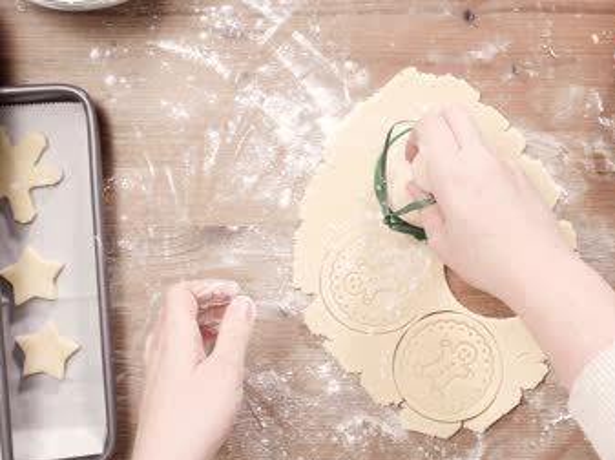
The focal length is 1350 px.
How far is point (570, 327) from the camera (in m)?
0.879
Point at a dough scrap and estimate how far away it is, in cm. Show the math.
Location: (407, 280)
Opposite edges: (371, 97), (444, 437)
Apparent span = √((444 − 371)² + (437 − 97)²) = 348 px
Physical span ≈ 25.4 cm
Distance = focal length × physical span ÷ apparent span = 1350 × 25.4 ÷ 348 = 98.5 cm
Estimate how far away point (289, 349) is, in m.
0.985
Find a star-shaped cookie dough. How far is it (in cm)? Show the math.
Location: (46, 351)
Opposite edges: (15, 340), (68, 356)
Apparent span = √((68 − 15)² + (356 − 340)²) = 55 px
Physical span ≈ 4.0 cm
Distance = focal length × physical span ÷ apparent span = 1350 × 4.0 ÷ 55 = 98.2 cm
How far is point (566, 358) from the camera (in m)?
0.881
